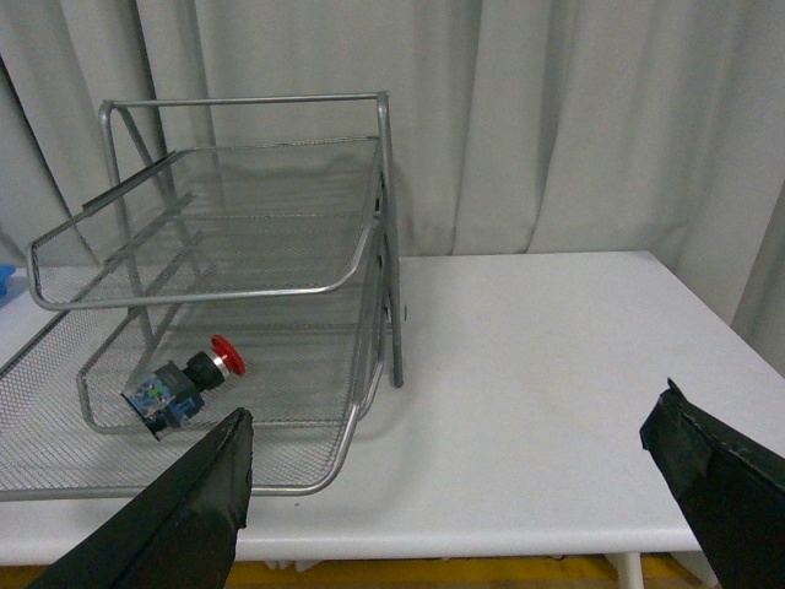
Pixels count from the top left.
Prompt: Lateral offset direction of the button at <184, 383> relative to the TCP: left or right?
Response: Left, I think.

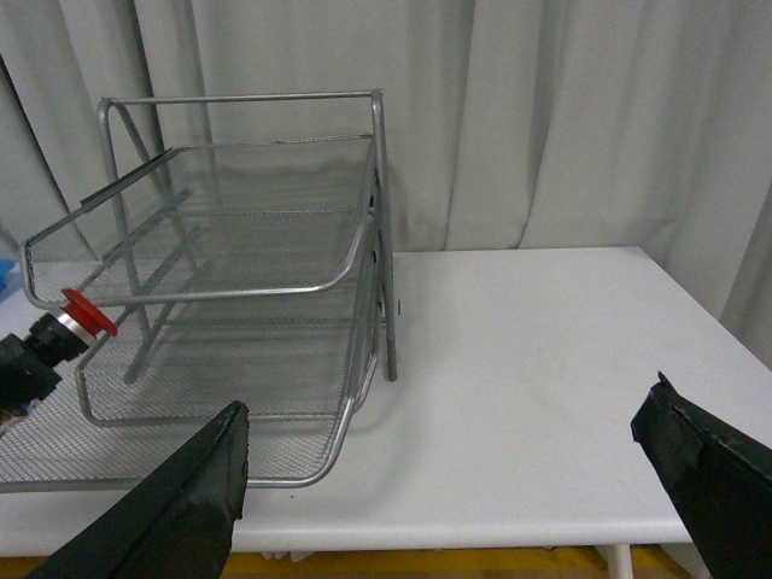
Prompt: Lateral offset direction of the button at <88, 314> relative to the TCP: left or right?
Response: Left, I think.

